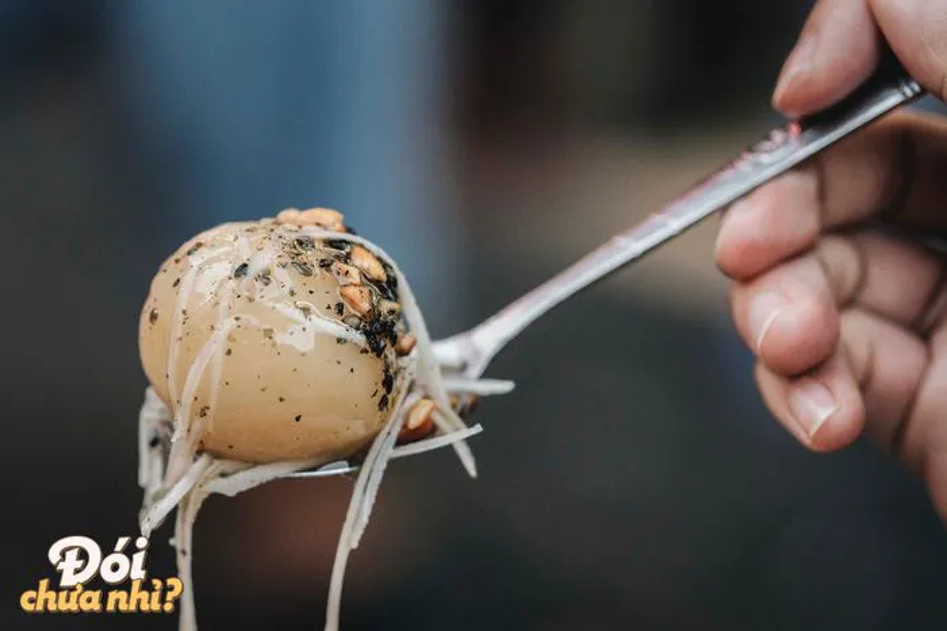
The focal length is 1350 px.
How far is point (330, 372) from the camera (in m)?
0.191
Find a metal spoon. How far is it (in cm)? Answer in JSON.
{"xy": [674, 222], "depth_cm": 21.2}
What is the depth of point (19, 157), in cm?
27.9
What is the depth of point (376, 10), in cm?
31.0
